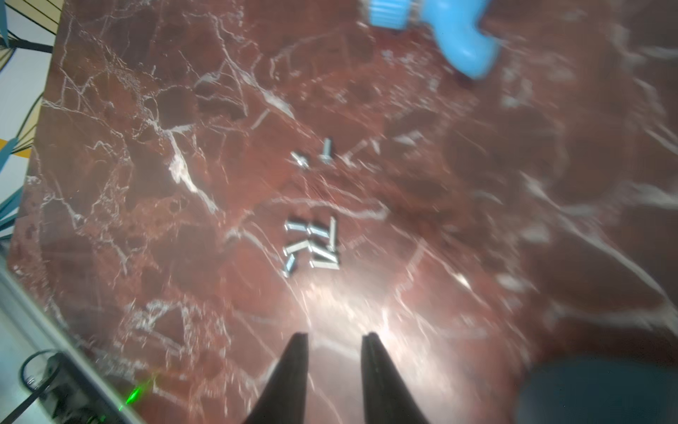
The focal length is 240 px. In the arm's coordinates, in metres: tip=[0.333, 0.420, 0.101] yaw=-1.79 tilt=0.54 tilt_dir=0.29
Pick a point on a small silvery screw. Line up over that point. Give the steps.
Small silvery screw: at (326, 156)
Spot straight below the gripper: (367, 283)
Offset right in the picture ≈ -0.029 m
Offset up in the picture ≈ 0.086 m
Picture right, in the arm's axes = (cos(yaw), sin(yaw)) = (cos(-1.79), sin(-1.79)) = (-0.217, -0.976)
Picture up, in the arm's axes = (-sin(yaw), cos(yaw)) = (0.976, -0.217)
Move = offset right * picture right + offset up * picture up = -0.029 * (-0.217, -0.976) + 0.086 * (0.976, -0.217) = (0.090, 0.010) m
Target = tip + move = (0.333, 0.420) + (0.090, 0.010) = (0.423, 0.430) m
Distance to move = sqrt(0.090^2 + 0.010^2) = 0.091 m
Lined up already (within 0.02 m)? 0.091 >= 0.02, so no
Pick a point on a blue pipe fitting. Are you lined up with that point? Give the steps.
Blue pipe fitting: at (469, 49)
Spot straight below the gripper: (367, 283)
Offset right in the picture ≈ 0.060 m
Offset up in the picture ≈ 0.133 m
Picture right, in the arm's axes = (cos(yaw), sin(yaw)) = (cos(-1.79), sin(-1.79)) = (-0.217, -0.976)
Picture up, in the arm's axes = (-sin(yaw), cos(yaw)) = (0.976, -0.217)
Move = offset right * picture right + offset up * picture up = 0.060 * (-0.217, -0.976) + 0.133 * (0.976, -0.217) = (0.117, -0.087) m
Target = tip + move = (0.333, 0.420) + (0.117, -0.087) = (0.450, 0.333) m
Distance to move = sqrt(0.117^2 + (-0.087)^2) = 0.146 m
Lined up (within 0.02 m)? 0.146 >= 0.02, so no
